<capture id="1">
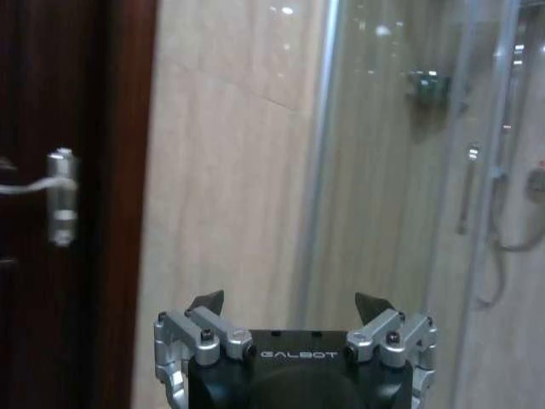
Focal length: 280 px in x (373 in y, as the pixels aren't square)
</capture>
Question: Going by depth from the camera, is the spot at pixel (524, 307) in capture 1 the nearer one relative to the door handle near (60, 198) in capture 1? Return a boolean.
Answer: false

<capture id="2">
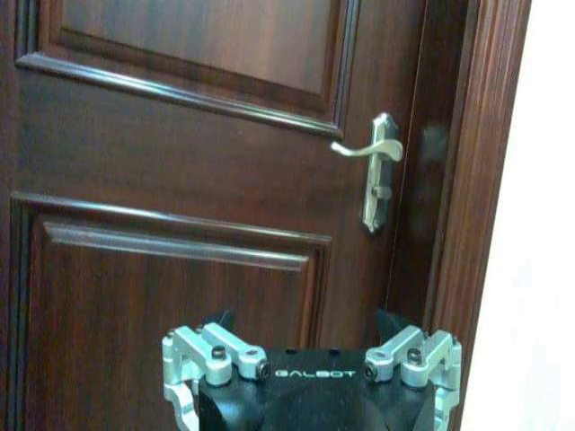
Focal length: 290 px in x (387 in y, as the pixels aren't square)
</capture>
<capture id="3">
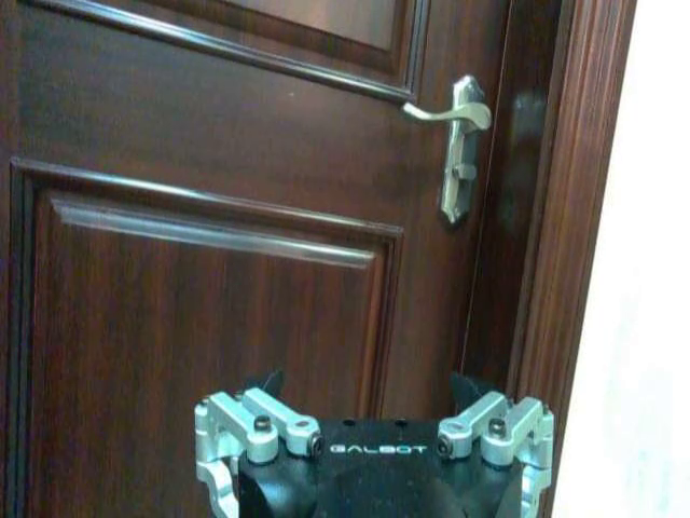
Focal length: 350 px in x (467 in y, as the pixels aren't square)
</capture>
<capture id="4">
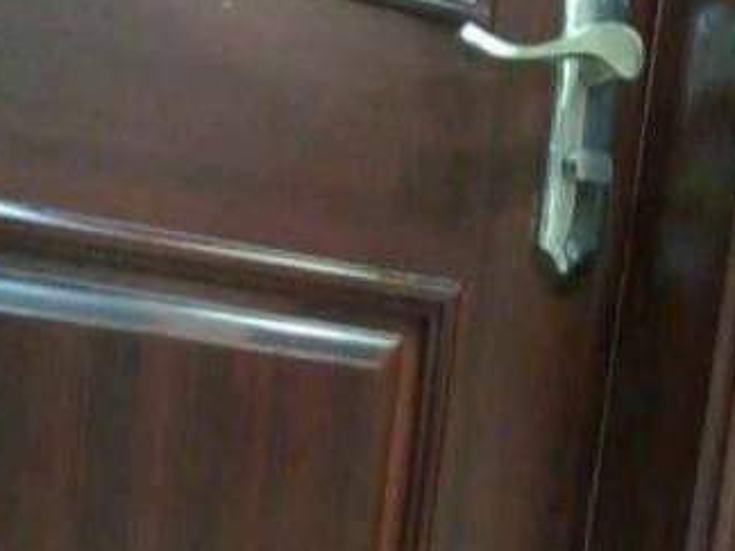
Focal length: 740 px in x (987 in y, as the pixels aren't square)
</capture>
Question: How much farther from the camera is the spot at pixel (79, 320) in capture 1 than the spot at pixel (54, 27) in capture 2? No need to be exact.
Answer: 229 mm

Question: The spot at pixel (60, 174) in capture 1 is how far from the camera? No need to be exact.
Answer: 540 mm

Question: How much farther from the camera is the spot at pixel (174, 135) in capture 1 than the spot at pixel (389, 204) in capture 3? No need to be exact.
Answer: 131 mm

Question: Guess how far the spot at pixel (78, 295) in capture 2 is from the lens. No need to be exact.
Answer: 409 mm

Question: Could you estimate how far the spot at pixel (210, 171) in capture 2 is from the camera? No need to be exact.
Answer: 427 mm

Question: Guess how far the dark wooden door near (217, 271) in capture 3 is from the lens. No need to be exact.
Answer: 427 mm

